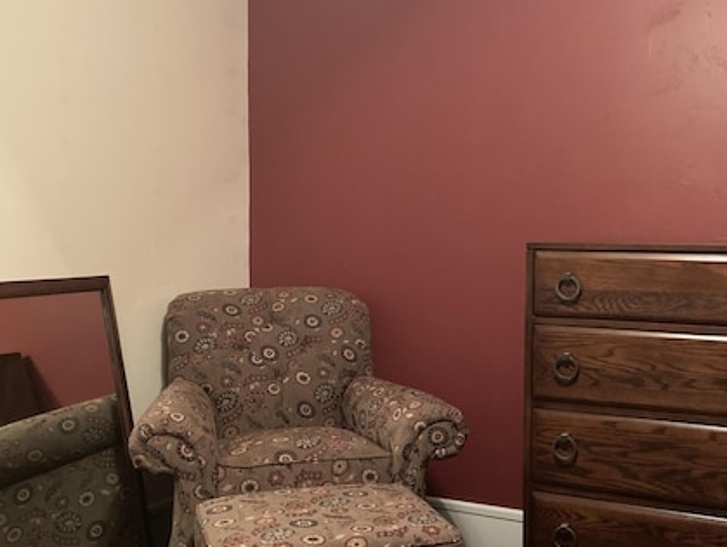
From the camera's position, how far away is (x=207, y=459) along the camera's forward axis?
2362 millimetres

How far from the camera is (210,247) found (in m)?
3.27

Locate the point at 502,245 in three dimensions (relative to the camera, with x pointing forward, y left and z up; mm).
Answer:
(2953, -461, 92)

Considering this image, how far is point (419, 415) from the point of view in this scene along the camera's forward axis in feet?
8.05

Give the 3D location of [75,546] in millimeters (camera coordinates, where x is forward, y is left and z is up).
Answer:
(2573, 814, -771)

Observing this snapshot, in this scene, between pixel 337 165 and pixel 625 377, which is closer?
pixel 625 377

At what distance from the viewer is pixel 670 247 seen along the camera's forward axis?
2.18 m

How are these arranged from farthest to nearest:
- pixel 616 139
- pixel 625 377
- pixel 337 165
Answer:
pixel 337 165 → pixel 616 139 → pixel 625 377

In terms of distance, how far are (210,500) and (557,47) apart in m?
1.72

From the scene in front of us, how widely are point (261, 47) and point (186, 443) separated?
1672 mm

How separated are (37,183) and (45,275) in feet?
0.88

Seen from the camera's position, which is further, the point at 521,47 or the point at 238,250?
the point at 238,250

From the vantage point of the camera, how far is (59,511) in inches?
100

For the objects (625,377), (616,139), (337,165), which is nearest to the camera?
(625,377)

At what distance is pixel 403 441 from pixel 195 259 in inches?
45.8

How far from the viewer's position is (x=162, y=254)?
10.1 ft

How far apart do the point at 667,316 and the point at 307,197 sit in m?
1.54

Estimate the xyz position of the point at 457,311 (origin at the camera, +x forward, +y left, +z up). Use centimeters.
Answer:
(306, -32, -13)

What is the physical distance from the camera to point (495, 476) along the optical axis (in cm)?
302

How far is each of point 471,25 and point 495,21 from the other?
0.29ft

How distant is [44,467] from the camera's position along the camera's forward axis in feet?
8.32

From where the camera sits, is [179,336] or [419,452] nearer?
[419,452]

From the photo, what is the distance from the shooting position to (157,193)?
305 cm
